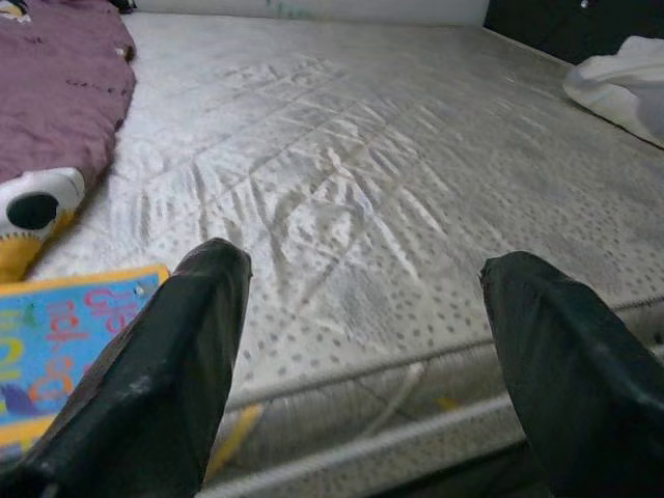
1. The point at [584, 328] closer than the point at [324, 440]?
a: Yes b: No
a
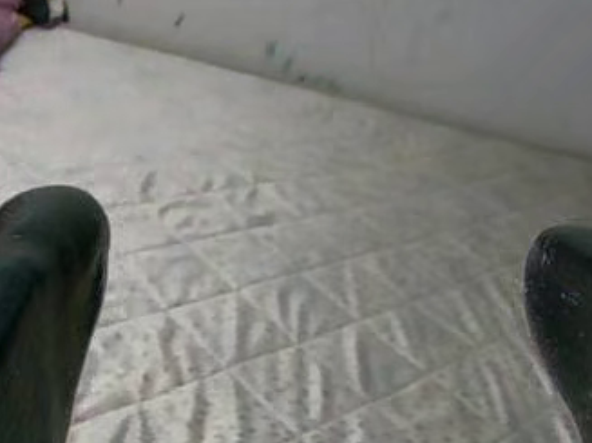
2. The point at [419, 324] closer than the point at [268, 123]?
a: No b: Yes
b
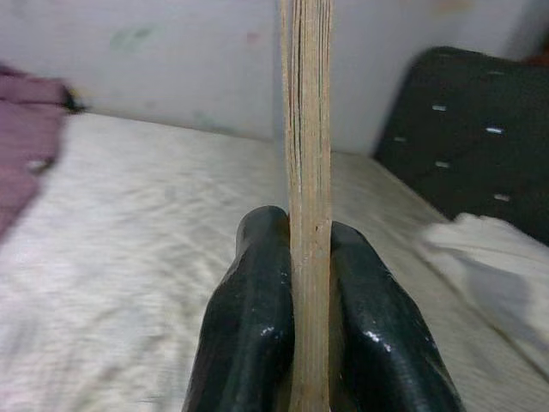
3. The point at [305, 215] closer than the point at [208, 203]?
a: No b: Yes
b
